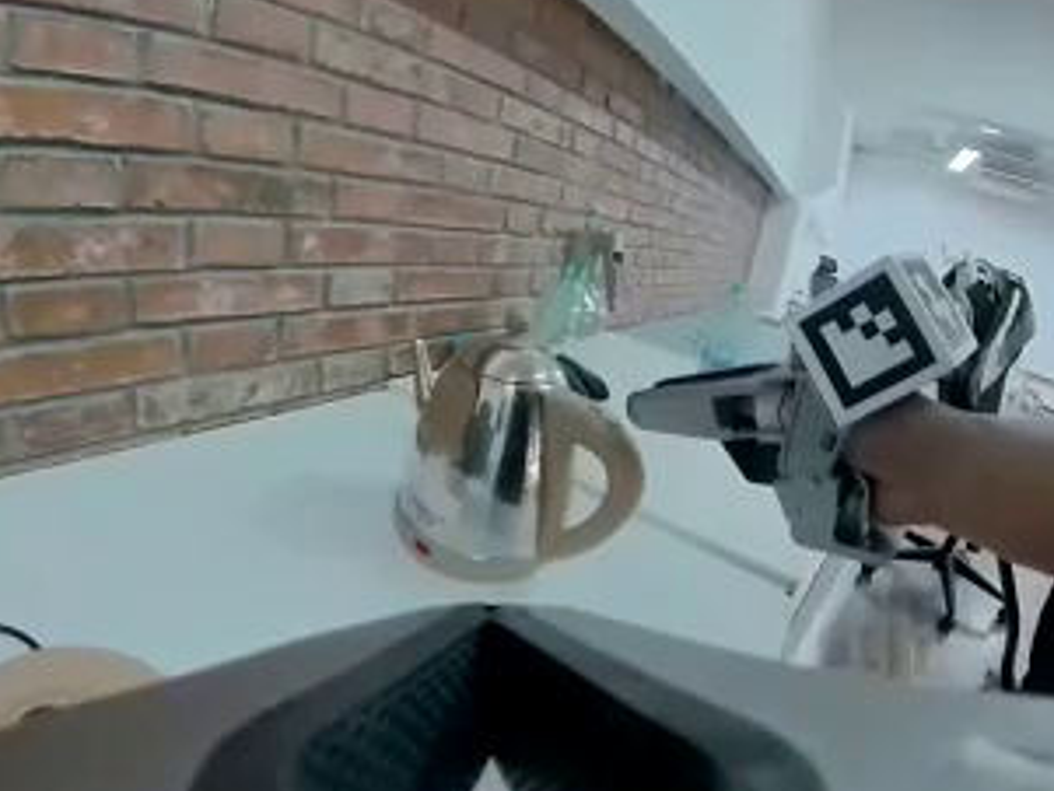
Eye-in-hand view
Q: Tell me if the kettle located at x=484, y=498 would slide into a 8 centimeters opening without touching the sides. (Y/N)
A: N.
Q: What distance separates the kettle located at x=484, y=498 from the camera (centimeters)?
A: The depth is 42.7 centimeters.
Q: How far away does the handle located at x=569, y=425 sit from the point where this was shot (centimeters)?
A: The handle located at x=569, y=425 sits about 41.5 centimeters away.
